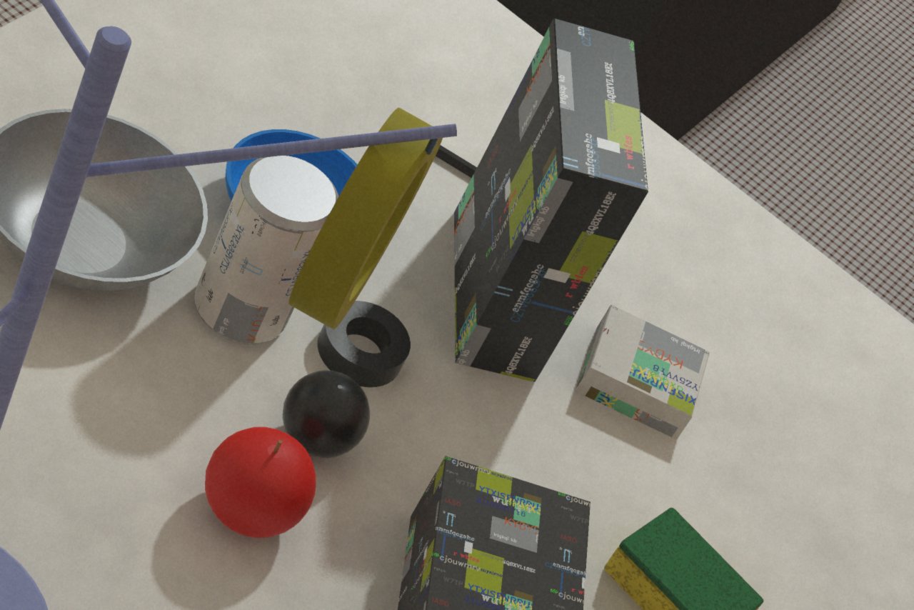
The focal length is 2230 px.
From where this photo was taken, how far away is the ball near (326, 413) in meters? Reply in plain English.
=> It's about 1.41 m away.
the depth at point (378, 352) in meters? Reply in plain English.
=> 1.54 m, roughly.
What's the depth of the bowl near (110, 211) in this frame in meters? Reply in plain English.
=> Roughly 1.53 m.
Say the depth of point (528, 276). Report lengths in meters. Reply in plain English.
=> I'd say 1.49 m.
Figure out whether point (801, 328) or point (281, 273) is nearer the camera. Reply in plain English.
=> Pretty sure it's point (281, 273).
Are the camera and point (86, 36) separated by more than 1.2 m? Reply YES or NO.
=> YES
